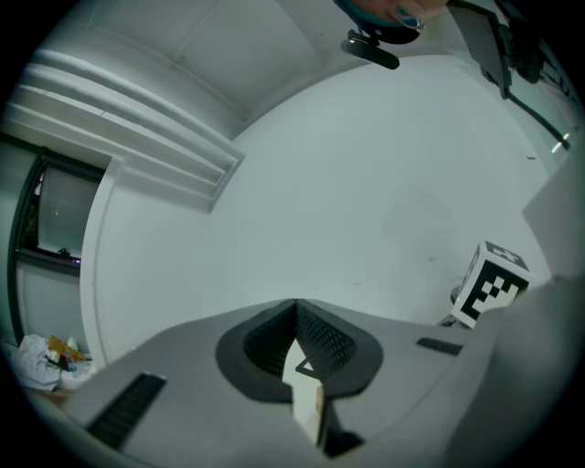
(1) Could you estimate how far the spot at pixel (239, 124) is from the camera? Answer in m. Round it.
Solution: 1.51 m
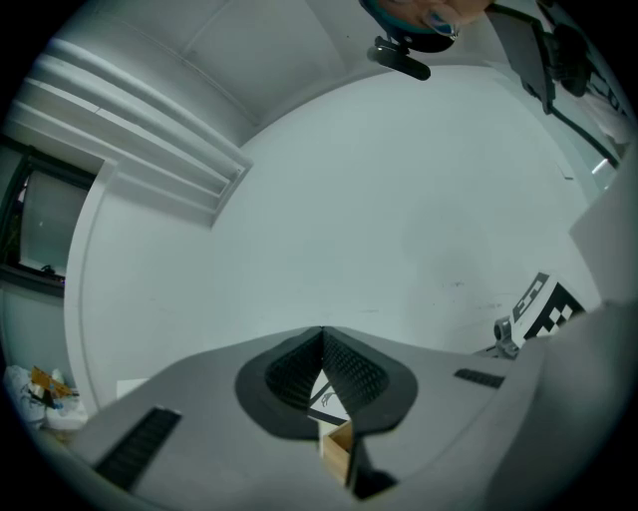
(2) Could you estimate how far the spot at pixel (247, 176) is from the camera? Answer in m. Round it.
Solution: 1.00 m
